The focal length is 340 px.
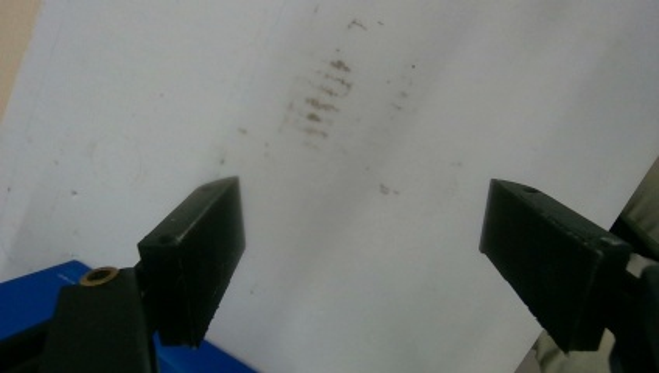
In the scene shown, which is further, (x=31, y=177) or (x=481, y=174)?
(x=31, y=177)

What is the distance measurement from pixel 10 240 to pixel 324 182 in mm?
311

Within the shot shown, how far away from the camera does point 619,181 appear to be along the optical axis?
247mm

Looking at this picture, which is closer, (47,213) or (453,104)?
(453,104)

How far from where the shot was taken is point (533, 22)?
245mm

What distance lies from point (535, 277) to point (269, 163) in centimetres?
22.7

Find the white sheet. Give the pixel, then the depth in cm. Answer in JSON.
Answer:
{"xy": [435, 94], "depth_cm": 25.8}

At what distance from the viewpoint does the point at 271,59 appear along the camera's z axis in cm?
27.3

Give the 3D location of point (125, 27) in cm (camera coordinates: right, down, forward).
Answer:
(-17.6, -13.7, 28.7)

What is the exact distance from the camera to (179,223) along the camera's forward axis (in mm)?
75

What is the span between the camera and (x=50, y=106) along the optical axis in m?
0.304

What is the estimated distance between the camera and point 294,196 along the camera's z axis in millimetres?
280

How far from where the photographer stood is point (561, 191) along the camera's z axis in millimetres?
253

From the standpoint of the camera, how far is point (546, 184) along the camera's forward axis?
25.4 centimetres

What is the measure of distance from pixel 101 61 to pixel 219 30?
0.112m

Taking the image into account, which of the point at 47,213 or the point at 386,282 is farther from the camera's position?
the point at 47,213

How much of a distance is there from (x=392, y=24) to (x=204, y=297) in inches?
9.72

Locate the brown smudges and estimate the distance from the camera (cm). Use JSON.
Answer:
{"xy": [324, 100], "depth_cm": 27.0}

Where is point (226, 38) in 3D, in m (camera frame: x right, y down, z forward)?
(-0.085, -0.122, 0.276)
